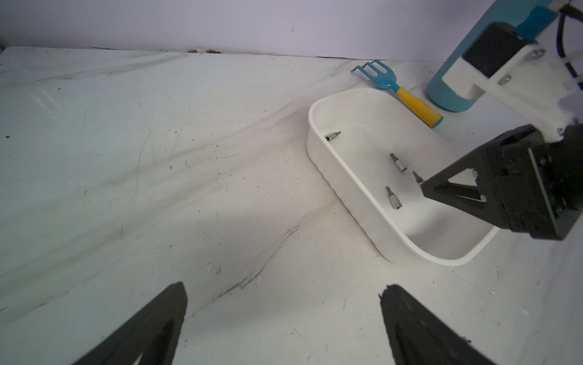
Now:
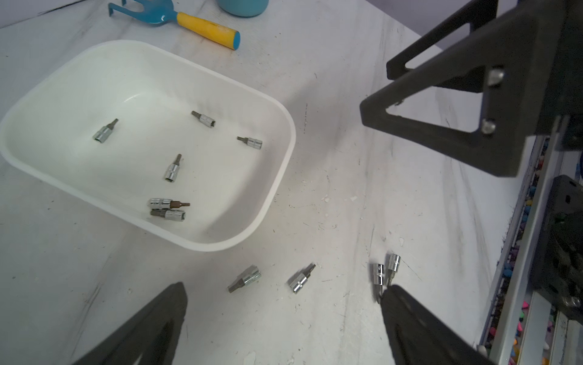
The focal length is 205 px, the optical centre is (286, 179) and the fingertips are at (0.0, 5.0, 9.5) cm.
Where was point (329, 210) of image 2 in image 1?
[494, 303]
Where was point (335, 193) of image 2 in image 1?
[503, 292]
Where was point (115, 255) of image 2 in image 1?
[312, 214]
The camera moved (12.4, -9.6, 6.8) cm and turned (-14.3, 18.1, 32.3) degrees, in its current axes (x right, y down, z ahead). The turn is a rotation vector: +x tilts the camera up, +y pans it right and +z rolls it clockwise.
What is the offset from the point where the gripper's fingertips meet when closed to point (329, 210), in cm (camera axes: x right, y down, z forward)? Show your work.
In image 1: (494, 303)
Lens distortion: small
Corrected for the turn = (494, 303) rotated by (14.3, -18.1, -32.3) degrees = (400, 146)
Parallax in x = 400 − 329 = 71 px
Pixels from centre = 400 − 286 = 114 px
Depth = (focal length × move right − pixels from centre × move ahead) / parallax = (205 × 12.4 − 114 × 6.8) / 71 = (2542 − 775.2) / 71 = 1766.8 / 71 = 24.9 cm
Right of the camera ≈ 5.2 cm
Down from the camera ≈ 3.4 cm
From the fingertips = (right, down, depth) − fingertips = (5.2, 3.4, 24.9) − (0.0, 5.0, 9.5) = (5.2, -1.6, 15.4) cm
If I closed now, would that point be between the fingertips? no
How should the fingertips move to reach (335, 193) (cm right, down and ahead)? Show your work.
In image 1: (503, 292)
Lens distortion: small
Corrected for the turn = (503, 292) rotated by (14.3, -18.1, -32.3) degrees = (402, 135)
Parallax in x = 402 − 335 = 67 px
Pixels from centre = 402 − 286 = 116 px
Depth = (focal length × move right − pixels from centre × move ahead) / parallax = (205 × 12.4 − 116 × 6.8) / 67 = (2542 − 788.8) / 67 = 1753.2 / 67 = 26.2 cm
Right of the camera ≈ 6.2 cm
Down from the camera ≈ 1.6 cm
From the fingertips = (right, down, depth) − fingertips = (6.2, 1.6, 26.2) − (0.0, 5.0, 9.5) = (6.2, -3.4, 16.7) cm
If I closed now, would that point be between the fingertips? no
